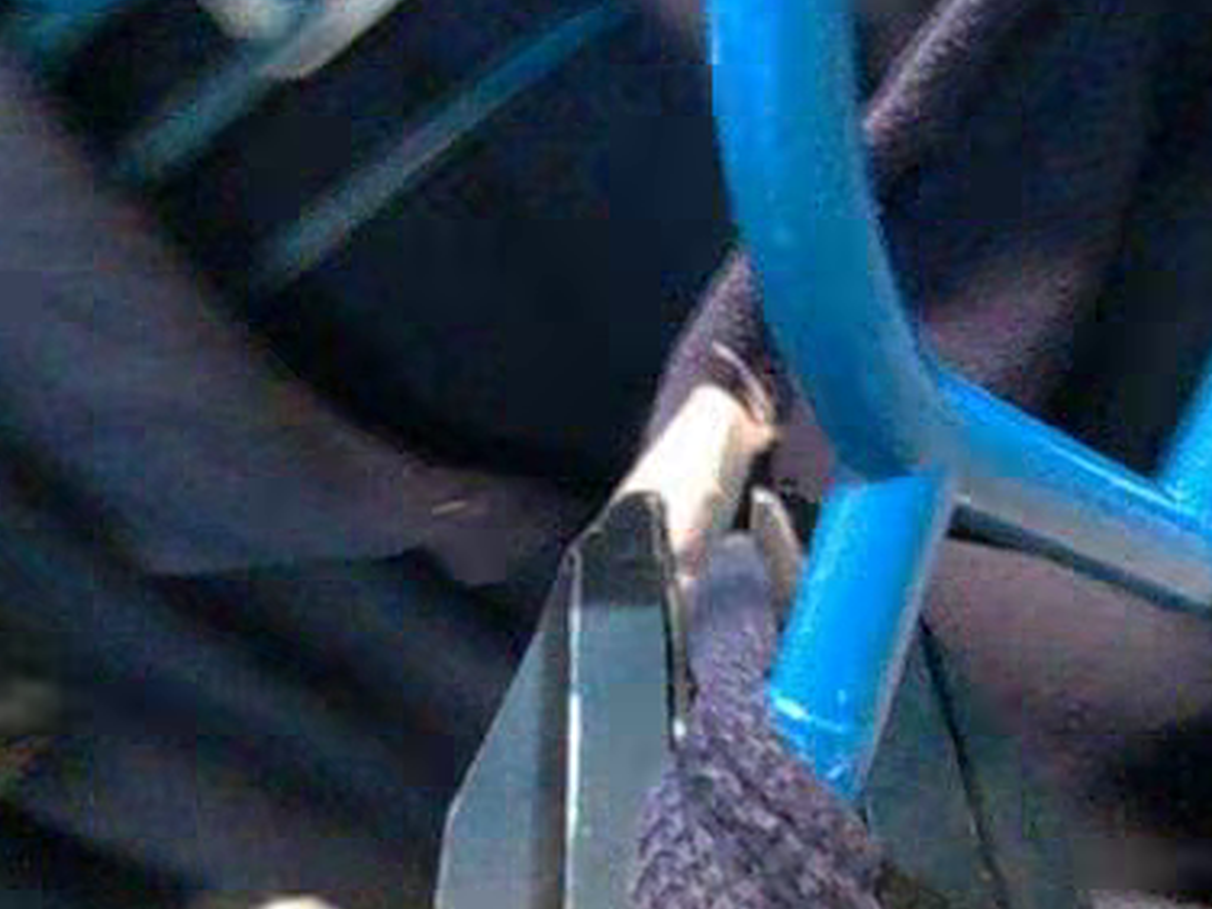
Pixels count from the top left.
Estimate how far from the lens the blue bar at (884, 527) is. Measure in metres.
It's roughly 0.071 metres from the lens.

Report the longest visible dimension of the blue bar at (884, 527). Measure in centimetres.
Approximately 1.6 centimetres.

